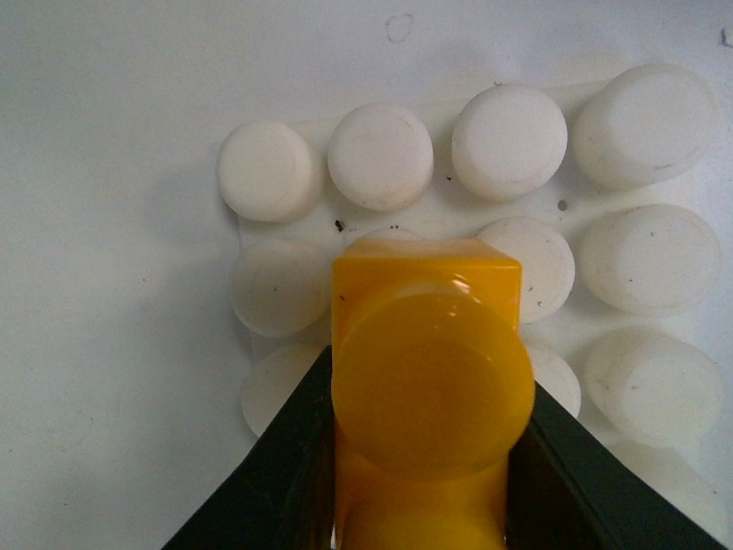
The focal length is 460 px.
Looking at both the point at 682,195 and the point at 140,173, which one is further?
the point at 140,173

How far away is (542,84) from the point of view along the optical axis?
13.1cm

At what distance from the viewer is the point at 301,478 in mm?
62

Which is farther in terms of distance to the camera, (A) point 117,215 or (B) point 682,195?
(A) point 117,215

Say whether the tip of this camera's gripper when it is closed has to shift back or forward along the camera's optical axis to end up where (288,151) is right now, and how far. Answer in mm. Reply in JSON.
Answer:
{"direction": "forward", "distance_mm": 20}

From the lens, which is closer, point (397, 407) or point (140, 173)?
point (397, 407)

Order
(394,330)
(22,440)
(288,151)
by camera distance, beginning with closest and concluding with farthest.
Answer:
(394,330)
(288,151)
(22,440)

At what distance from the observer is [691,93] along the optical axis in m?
0.103

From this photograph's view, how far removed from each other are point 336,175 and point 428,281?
0.057 metres

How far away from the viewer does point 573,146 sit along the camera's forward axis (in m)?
0.120

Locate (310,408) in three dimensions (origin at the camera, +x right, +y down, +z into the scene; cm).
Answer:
(-0.9, 2.1, 7.4)

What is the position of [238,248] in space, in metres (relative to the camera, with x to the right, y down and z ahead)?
(-0.042, -0.011, 0.150)

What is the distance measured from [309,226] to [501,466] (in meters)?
0.086

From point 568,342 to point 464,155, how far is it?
6.0 cm

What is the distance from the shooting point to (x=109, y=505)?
0.170m

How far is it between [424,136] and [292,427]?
7.8 cm

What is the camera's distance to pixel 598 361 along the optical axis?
0.400 ft

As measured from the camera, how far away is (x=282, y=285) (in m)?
0.124

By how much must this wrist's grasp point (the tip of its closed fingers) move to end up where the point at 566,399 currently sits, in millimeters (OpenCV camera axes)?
(41, 11, 14)

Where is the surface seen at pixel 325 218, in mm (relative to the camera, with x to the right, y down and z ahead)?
(-12, -19, 135)

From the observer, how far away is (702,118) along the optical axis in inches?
4.03

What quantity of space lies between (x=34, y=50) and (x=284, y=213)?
115 mm

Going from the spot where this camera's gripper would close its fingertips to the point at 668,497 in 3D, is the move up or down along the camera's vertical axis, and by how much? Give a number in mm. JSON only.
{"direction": "down", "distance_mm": 35}

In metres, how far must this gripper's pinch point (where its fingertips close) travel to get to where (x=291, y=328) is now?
0.039

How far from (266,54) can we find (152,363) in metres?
0.111

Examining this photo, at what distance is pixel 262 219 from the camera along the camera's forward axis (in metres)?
0.128

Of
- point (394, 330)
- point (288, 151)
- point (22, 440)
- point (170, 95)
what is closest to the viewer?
point (394, 330)
